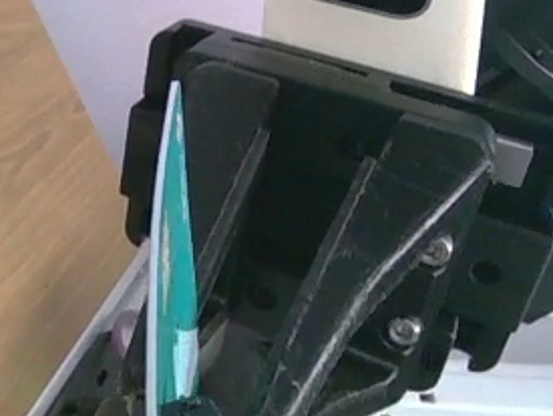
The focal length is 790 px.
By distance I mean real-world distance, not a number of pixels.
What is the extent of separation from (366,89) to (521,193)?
4.3 cm

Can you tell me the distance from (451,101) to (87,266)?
0.427 meters

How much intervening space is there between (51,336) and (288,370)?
404 mm

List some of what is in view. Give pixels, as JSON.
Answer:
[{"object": "card", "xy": [171, 218]}]

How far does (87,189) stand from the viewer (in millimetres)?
605

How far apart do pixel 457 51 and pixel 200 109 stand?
63 mm

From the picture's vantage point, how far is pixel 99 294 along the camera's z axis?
0.572 meters

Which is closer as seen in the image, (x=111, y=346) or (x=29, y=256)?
(x=29, y=256)

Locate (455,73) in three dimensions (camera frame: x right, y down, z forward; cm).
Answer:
(4.1, -3.1, 18.8)

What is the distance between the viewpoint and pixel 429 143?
0.160m

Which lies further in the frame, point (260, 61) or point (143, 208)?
point (143, 208)

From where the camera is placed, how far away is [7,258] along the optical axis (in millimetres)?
478

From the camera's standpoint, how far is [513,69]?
23.2 cm

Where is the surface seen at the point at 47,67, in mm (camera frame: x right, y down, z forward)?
(-182, -112, 607)

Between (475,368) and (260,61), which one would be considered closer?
(260,61)

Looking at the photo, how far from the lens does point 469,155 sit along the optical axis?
159 millimetres

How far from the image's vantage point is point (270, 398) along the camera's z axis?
0.402 feet

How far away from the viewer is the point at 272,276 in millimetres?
194
